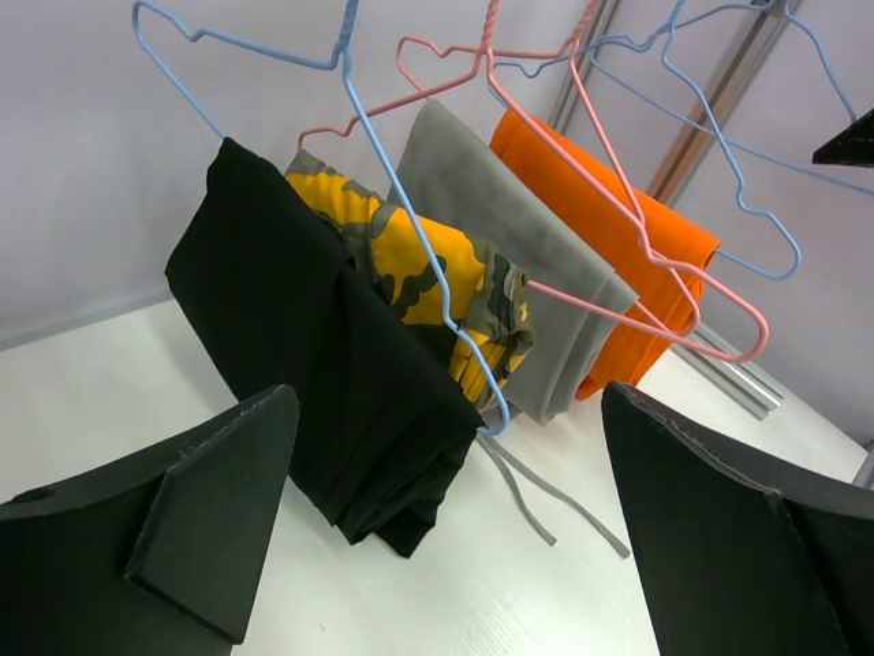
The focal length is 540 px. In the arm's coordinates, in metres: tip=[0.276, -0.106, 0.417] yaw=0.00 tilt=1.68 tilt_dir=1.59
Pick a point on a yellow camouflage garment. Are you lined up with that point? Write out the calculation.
Yellow camouflage garment: at (486, 283)
Going straight down, the gripper lands: below the image
Gap right in the image ≈ 0.046 m
Gap up in the image ≈ 0.186 m
Image right, in the arm's axes = (cos(yaw), sin(yaw)) = (cos(0.00), sin(0.00)) = (1.000, 0.000)
Image up, in the arm's axes = (-sin(yaw), cos(yaw)) = (0.000, 1.000)
Move = gap right * image right + gap up * image up = 0.046 * (1.000, 0.000) + 0.186 * (0.000, 1.000) = (0.046, 0.186) m
Target = tip + move = (0.276, -0.106) + (0.046, 0.186) = (0.322, 0.080) m
Length of the move = sqrt(0.046^2 + 0.186^2) = 0.192 m
Lined up (within 0.02 m)? 0.192 >= 0.02, so no
